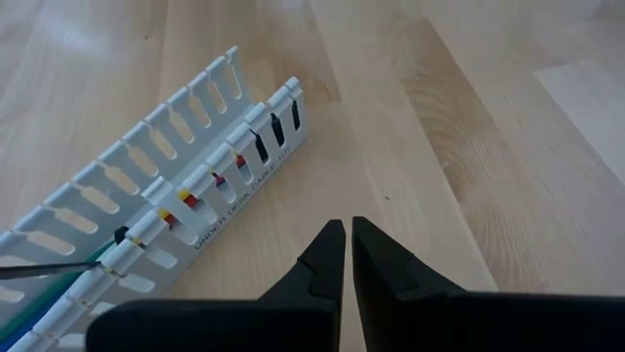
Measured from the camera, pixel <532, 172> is 17.6 cm away.
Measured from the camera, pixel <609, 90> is 20.0 cm away.
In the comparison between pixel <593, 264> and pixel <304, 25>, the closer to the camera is pixel <593, 264>.
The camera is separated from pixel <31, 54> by 27.6 cm.
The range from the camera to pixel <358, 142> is 19.8 cm.
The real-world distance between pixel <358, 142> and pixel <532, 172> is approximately 9.9 cm.
